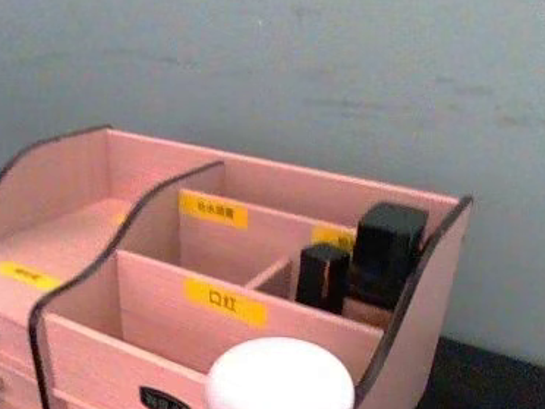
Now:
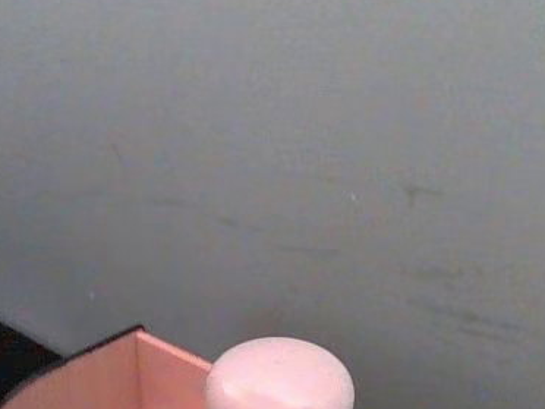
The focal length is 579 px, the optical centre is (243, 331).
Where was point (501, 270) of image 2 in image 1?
[361, 63]
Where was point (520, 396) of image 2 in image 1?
[380, 159]
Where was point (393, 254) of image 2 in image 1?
[290, 64]
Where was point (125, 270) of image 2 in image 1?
[85, 120]
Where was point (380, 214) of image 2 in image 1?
[279, 34]
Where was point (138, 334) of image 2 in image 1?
[107, 131]
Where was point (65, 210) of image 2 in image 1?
[30, 74]
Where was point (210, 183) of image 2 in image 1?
[153, 30]
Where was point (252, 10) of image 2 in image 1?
out of view
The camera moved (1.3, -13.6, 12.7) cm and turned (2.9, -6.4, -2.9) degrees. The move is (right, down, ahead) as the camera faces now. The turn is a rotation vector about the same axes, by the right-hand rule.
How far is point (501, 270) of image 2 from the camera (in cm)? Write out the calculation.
Same point in image 1: (361, 63)
Lens distortion: small
Without the rotation = (361, 63) rotated by (-2.9, 6.4, 2.9) degrees = (440, 98)
Parallax in y = 98 − 270 = -172 px
Pixels from centre = 98 − 331 = -233 px
Depth = (focal length × move down − pixels from centre × move ahead) ÷ parallax = (579 × (-13.6) − (-233) × 12.7) ÷ (-172) = (-7874.4 − (-2959.1)) ÷ (-172) = -4915.3 ÷ (-172) = 28.6 cm
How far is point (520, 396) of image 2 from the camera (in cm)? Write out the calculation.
Same point in image 1: (380, 159)
Lens distortion: small
Without the rotation = (380, 159) rotated by (-2.9, 6.4, 2.9) degrees = (456, 194)
Parallax in y = 194 − 396 = -202 px
Pixels from centre = 194 − 331 = -137 px
Depth = (focal length × move down − pixels from centre × move ahead) ÷ parallax = (579 × (-13.6) − (-137) × 12.7) ÷ (-202) = (-7874.4 − (-1739.9)) ÷ (-202) = -6134.5 ÷ (-202) = 30.4 cm
